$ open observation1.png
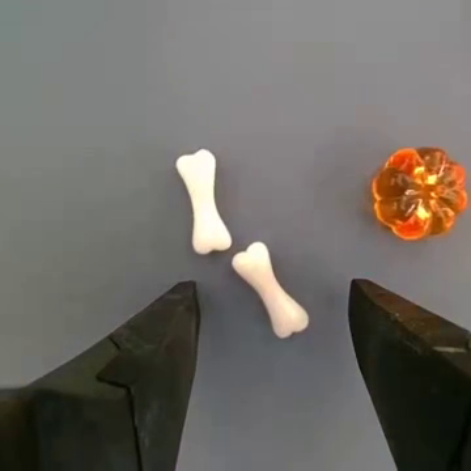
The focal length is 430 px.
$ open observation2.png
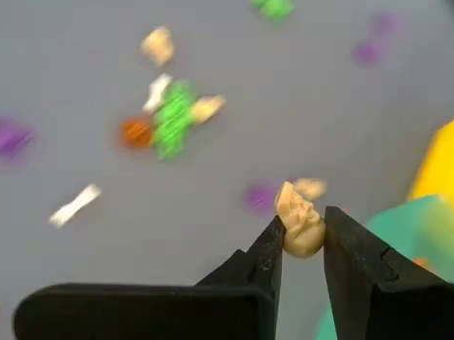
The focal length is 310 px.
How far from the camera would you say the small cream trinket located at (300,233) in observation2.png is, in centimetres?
About 9.7 centimeters
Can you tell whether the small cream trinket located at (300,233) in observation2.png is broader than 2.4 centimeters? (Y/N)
N
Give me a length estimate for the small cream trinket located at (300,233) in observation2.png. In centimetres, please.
About 2.3 centimeters
